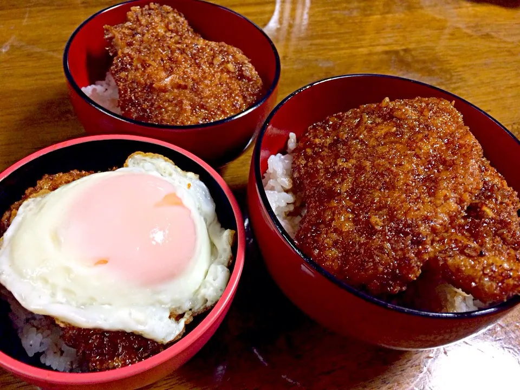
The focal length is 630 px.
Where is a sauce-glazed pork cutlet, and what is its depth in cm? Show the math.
Pixel: (383, 188)
Endpoints: (323, 265), (450, 104)
Size in pixels = √((450 - 323)² + (265 - 104)²) = 205 px
Actual size ≈ 8.6 cm
Depth = focal length × actual size / size in pixels = 630 × 8.6 / 205 = 26.4 cm
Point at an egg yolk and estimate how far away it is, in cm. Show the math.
Pixel: (132, 228)
Endpoints: (68, 211), (194, 245)
Size in pixels = √((194 - 68)² + (245 - 211)²) = 131 px
Actual size ≈ 5.2 cm
Depth = focal length × actual size / size in pixels = 630 × 5.2 / 131 = 25.0 cm
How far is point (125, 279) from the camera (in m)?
0.24
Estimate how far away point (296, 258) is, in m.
0.24
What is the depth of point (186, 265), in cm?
25.2
